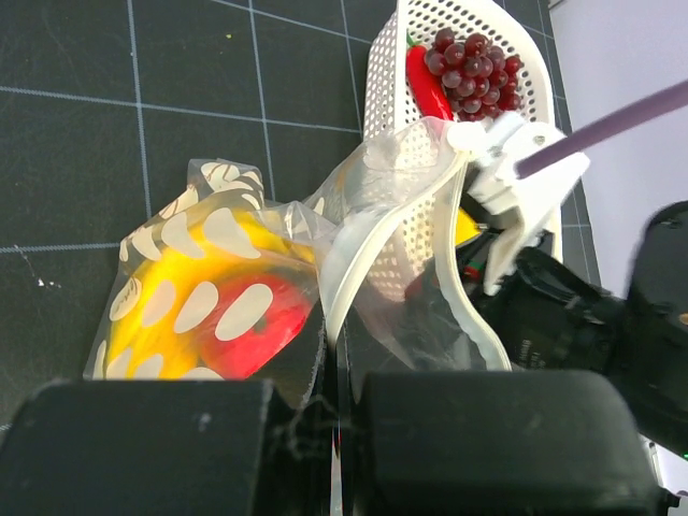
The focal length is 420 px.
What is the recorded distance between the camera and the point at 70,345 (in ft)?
0.902

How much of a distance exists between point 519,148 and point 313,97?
28.0 cm

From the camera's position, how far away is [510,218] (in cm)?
20.0

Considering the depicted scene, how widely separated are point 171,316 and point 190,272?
0.029 m

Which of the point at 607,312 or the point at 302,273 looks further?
the point at 302,273

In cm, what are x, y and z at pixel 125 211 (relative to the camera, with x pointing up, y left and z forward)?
(3.6, 16.0, 30.5)

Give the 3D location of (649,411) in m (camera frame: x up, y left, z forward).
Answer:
(-0.065, -0.131, 0.179)

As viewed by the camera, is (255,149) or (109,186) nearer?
(109,186)

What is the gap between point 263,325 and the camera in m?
0.257

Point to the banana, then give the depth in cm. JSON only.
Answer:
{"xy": [161, 323], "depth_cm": 24.5}

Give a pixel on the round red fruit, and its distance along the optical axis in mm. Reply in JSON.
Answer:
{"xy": [269, 323], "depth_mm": 259}

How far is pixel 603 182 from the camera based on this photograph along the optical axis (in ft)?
2.352

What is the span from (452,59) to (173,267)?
347 mm

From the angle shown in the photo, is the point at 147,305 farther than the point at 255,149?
No

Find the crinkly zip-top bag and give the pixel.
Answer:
(376,215)

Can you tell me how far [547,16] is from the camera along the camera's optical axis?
711 millimetres

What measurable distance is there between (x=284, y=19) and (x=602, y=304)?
37.6 cm

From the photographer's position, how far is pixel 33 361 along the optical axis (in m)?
0.263

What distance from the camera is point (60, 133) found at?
0.289 m

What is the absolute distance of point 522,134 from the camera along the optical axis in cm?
18.2
